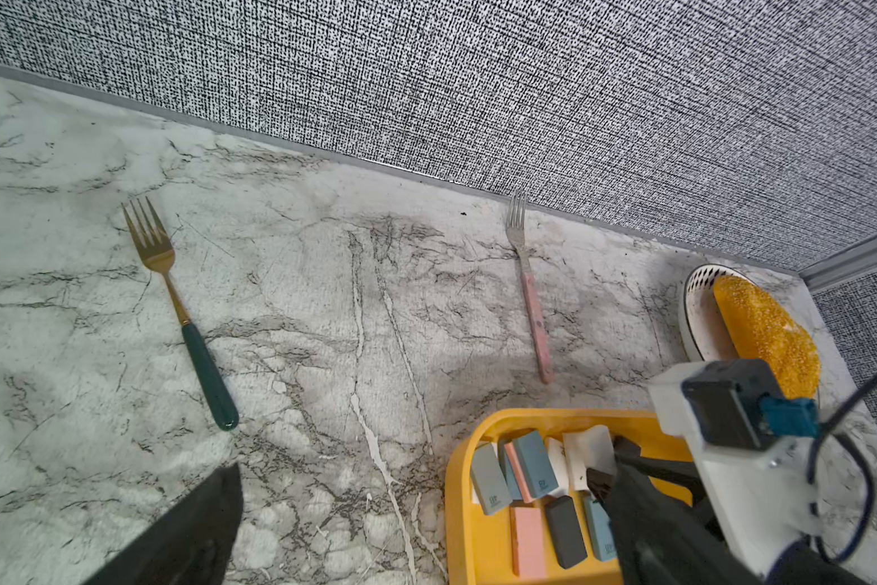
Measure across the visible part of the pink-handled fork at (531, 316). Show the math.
Real span ≈ 21.1 cm
Edge pixels: (512, 197), (542, 381)
Apparent span = √((542 - 512)² + (381 - 197)²) = 186 px
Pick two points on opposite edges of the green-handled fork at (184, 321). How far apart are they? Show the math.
Real span ≈ 19.9 cm
Edge pixels: (135, 200), (229, 429)
Apparent span = √((229 - 135)² + (429 - 200)²) = 248 px
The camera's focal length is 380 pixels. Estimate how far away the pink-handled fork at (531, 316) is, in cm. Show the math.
Distance from the camera = focal length × real span / apparent span = 380 × 21.1 / 186 = 43.1 cm
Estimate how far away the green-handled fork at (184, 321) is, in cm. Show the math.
Distance from the camera = focal length × real span / apparent span = 380 × 19.9 / 248 = 30.5 cm
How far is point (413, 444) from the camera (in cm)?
31.2
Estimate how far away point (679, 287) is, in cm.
50.9
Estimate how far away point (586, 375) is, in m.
0.397
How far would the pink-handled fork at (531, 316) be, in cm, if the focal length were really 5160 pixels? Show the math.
Distance from the camera = focal length × real span / apparent span = 5160 × 21.1 / 186 = 585.4 cm
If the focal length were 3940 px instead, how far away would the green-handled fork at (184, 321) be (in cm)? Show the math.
Distance from the camera = focal length × real span / apparent span = 3940 × 19.9 / 248 = 316.2 cm
